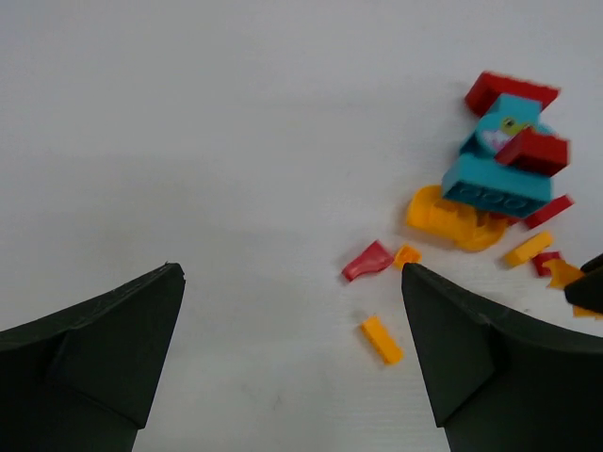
Input: Tell me how far into the scene the spot at pixel (167, 191) sits, measured from the camera. Roughly is fine.
Output: Approximately 28 centimeters.
Input: The spot at pixel (545, 281) — depth? Roughly is fine.
Output: Approximately 27 centimeters.
Input: Report the depth value at the spot at pixel (493, 383). Roughly is fine.
Output: Approximately 8 centimeters.
Input: Tell which is farther away: the spot at pixel (134, 415) or the spot at pixel (517, 190).
Output: The spot at pixel (517, 190).
Input: How far away does the spot at pixel (17, 218) sit from the point where this was shot? Roughly is fine.
Output: Approximately 26 centimeters.
Input: How much distance separates the camera from the spot at pixel (200, 252)? Roughly is fine.
Output: Approximately 26 centimeters.
